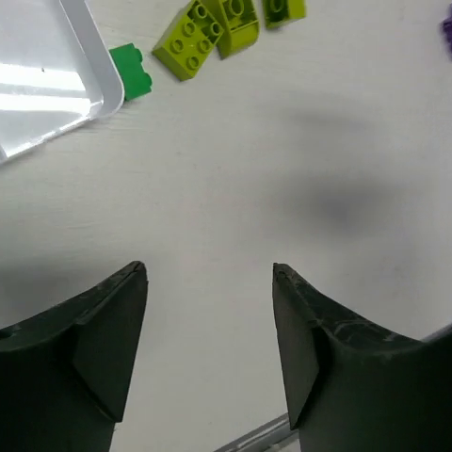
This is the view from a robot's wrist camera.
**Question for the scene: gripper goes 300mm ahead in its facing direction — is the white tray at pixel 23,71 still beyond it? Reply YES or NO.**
NO

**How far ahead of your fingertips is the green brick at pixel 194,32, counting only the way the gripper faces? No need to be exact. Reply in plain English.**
Moving straight along its axis, the tool tip reaches the level of the green brick at pixel 194,32 after 196mm.

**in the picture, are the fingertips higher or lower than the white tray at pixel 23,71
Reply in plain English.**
The fingertips are lower in the picture.

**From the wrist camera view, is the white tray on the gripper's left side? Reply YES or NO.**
YES

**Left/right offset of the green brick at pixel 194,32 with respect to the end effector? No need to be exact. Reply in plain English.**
The off-center distance of the green brick at pixel 194,32 from the gripper centerline is 16mm to the left.

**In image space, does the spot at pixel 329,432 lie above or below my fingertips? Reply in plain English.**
The spot at pixel 329,432 appears below the fingertips in the photo.

